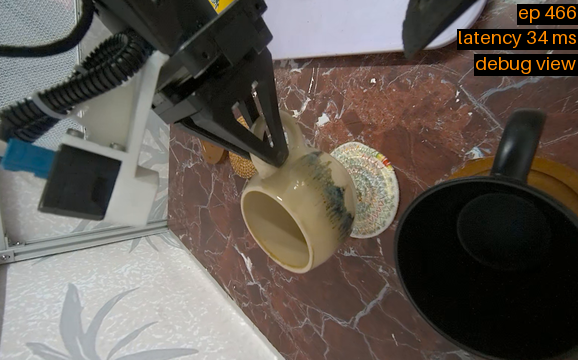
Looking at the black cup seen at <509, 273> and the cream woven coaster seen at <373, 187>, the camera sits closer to the black cup.
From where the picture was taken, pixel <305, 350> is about fifteen inches away.
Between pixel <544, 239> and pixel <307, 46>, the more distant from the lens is pixel <307, 46>.
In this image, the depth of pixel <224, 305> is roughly twenty-three inches.
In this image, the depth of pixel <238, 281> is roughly twenty inches.
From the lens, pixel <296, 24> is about fourteen inches away.
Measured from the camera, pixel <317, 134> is thirteen inches away.
